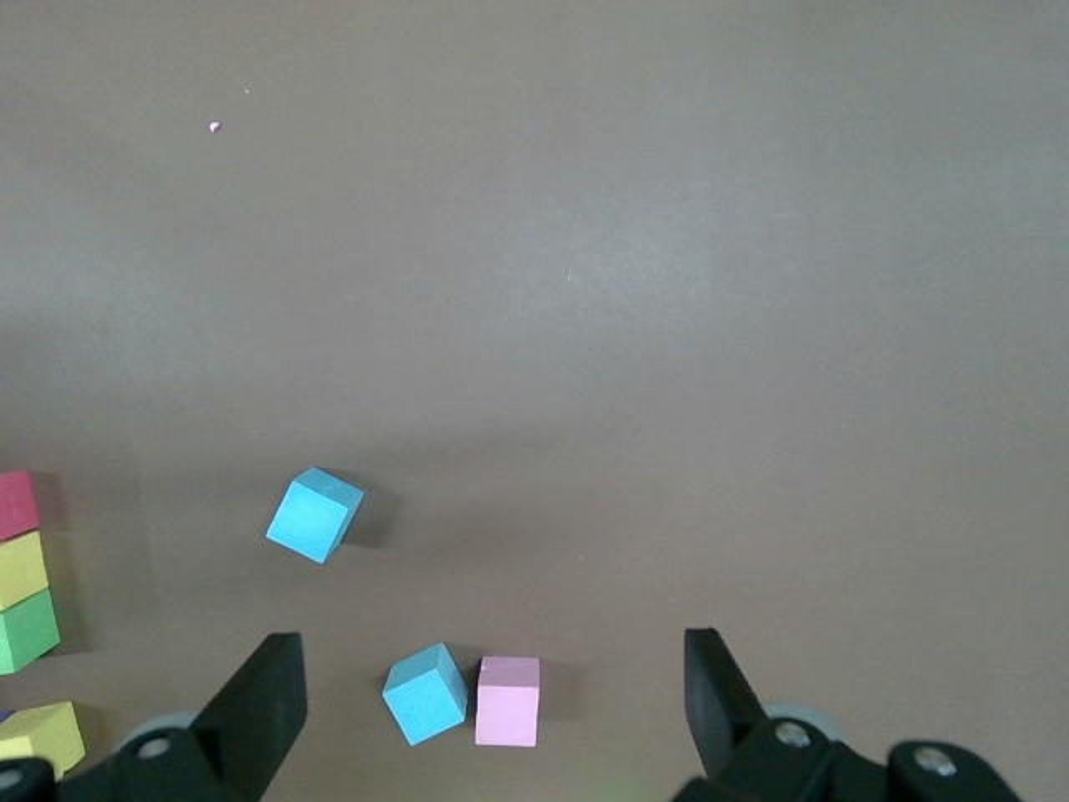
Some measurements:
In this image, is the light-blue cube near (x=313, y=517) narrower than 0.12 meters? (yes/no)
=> Yes
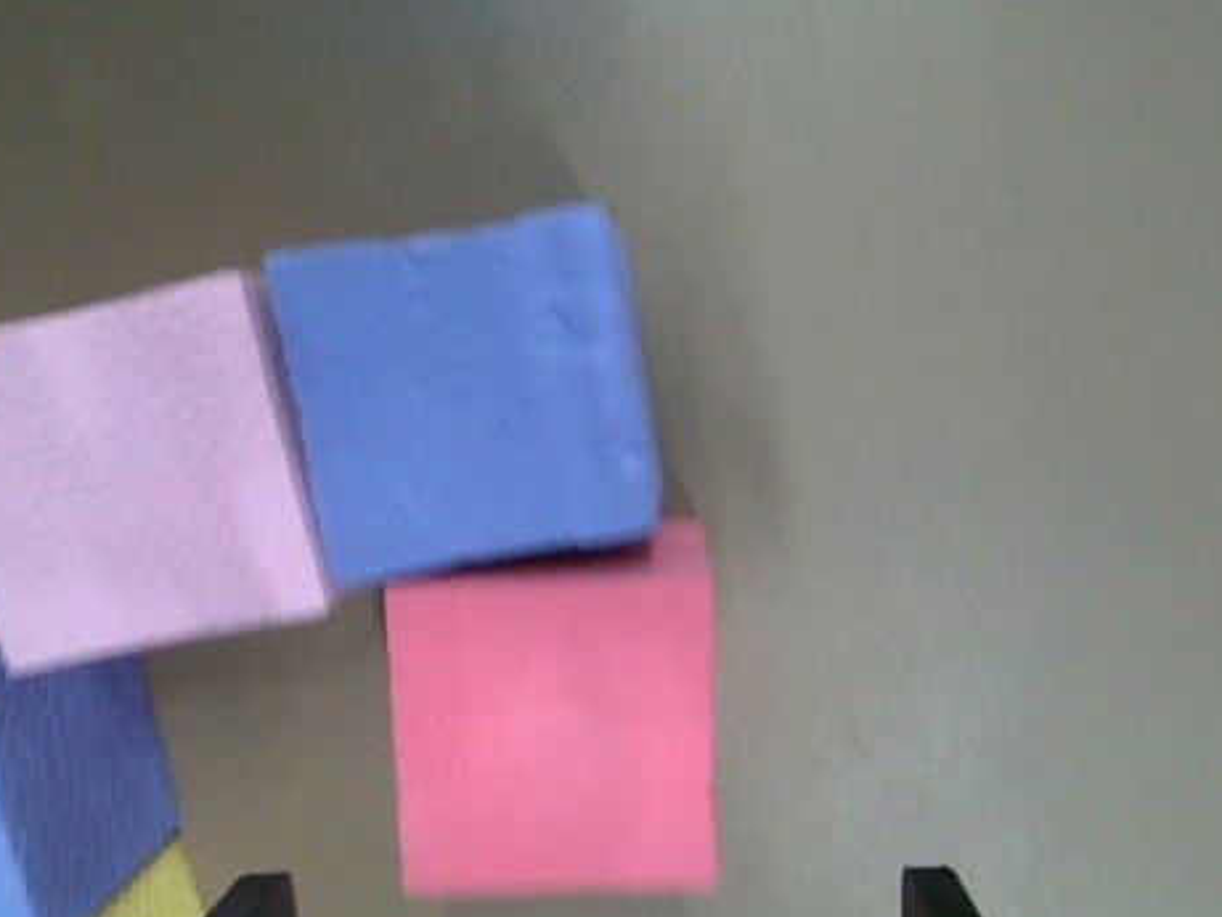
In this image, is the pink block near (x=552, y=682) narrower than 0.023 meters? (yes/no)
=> No
